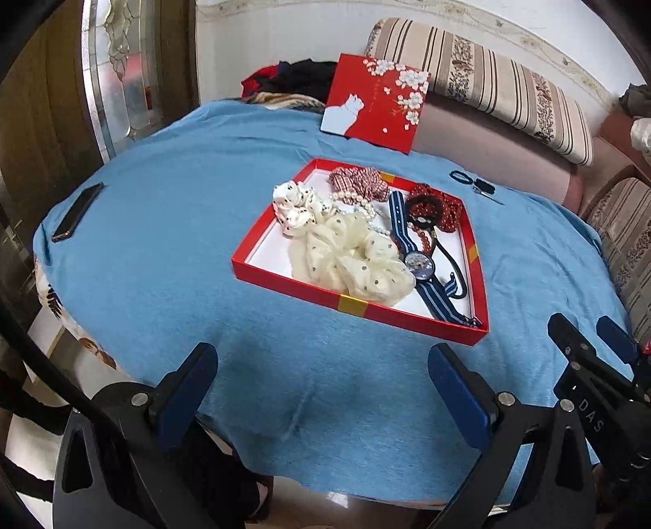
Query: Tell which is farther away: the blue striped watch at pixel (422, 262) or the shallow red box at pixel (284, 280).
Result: blue striped watch
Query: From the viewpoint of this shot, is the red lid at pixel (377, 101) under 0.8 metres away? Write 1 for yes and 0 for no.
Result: 1
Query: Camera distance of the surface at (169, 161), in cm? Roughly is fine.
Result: 43
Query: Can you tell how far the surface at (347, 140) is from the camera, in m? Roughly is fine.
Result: 0.55
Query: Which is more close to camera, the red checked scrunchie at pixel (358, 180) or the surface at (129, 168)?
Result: red checked scrunchie at pixel (358, 180)
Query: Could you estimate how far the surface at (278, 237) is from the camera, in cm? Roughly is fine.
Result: 29
